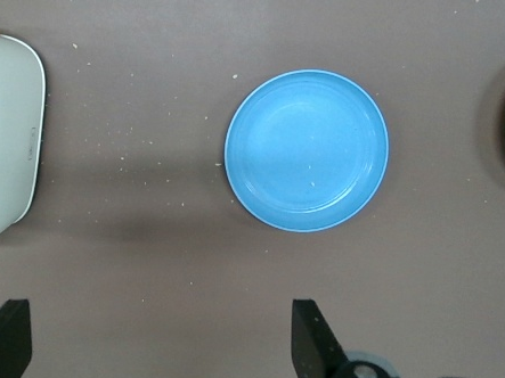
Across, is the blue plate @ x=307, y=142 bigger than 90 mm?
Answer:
yes
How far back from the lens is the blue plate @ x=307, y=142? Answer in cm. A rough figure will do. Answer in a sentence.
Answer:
Relative to the camera, the blue plate @ x=307, y=142 sits at a depth of 55 cm.
